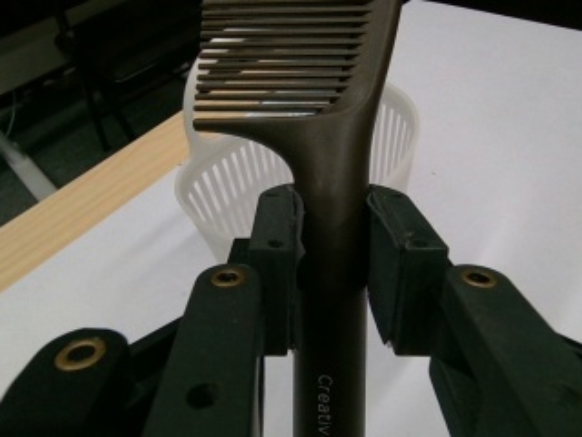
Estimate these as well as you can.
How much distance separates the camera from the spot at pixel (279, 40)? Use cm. 9.5 cm.
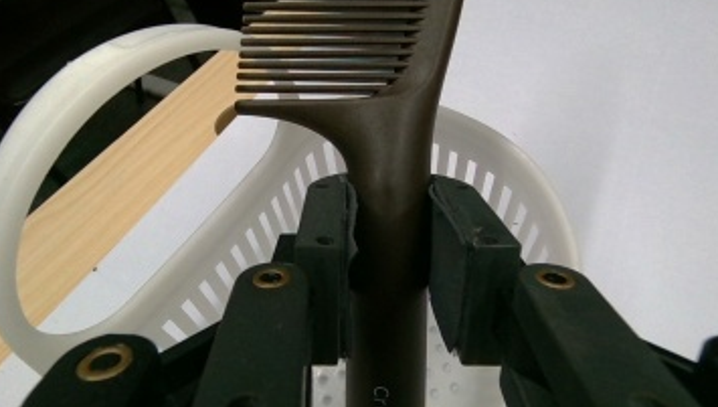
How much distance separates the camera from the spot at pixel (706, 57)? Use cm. 28.6 cm.
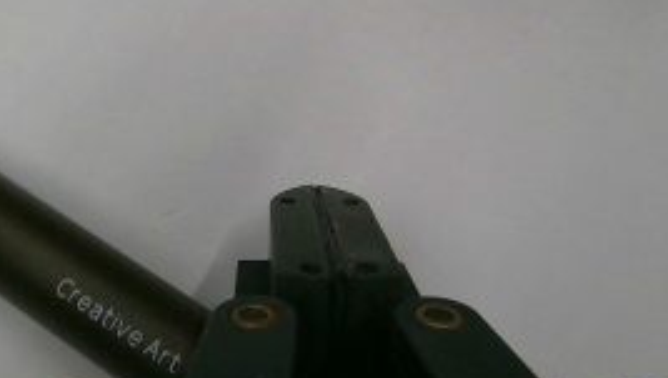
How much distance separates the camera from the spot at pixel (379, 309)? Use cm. 7.7 cm.
